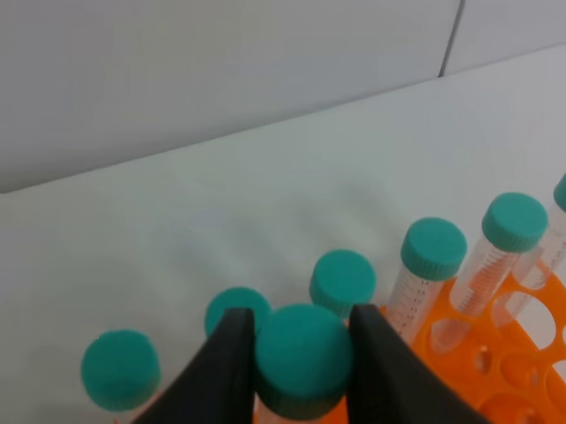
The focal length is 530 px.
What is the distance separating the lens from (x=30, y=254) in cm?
31.3

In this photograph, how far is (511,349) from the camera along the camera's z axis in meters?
0.243

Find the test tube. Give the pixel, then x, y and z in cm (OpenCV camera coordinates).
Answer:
[302,364], at (0.3, 2.9, 10.3)

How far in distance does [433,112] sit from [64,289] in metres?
0.296

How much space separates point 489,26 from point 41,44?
34.0 cm

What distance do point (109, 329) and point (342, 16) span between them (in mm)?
254

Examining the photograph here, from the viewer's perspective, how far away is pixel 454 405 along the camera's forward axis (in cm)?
8.2

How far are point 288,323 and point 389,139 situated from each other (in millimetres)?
311

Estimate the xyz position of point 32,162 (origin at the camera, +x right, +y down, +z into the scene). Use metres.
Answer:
(-0.165, -0.034, 0.349)

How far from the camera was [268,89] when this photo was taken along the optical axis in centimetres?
39.0

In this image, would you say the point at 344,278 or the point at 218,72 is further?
the point at 218,72

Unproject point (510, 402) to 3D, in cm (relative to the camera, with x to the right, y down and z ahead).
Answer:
(9.7, 8.2, 23.6)

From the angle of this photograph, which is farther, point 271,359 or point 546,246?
point 546,246

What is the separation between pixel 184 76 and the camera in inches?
13.85

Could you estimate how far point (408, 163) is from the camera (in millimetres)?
381

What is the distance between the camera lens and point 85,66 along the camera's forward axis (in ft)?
1.044

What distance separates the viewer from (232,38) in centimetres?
34.7

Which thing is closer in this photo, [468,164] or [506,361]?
[506,361]
